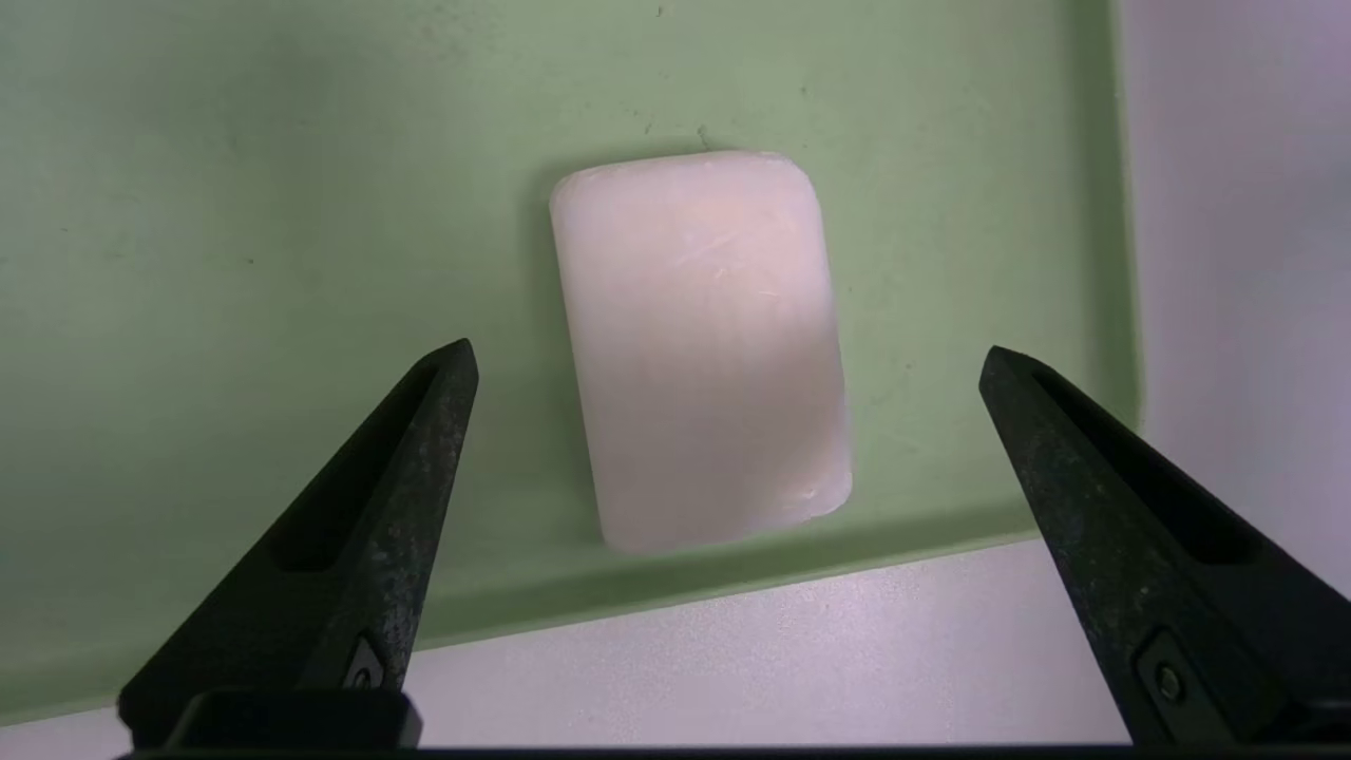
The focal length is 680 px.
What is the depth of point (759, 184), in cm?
14.9
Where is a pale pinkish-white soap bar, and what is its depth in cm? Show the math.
Location: (687, 230)
Opposite edges: (677, 156), (736, 539)
Size in pixels = √((736 - 677)² + (539 - 156)²) = 388 px
Real size ≈ 8.6 cm
Depth = focal length · real size / size in pixels = 680 · 8.6 / 388 = 15.1 cm
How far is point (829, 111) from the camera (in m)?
0.178
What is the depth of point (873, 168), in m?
0.181
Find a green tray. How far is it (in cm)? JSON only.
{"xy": [283, 162], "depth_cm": 15.9}
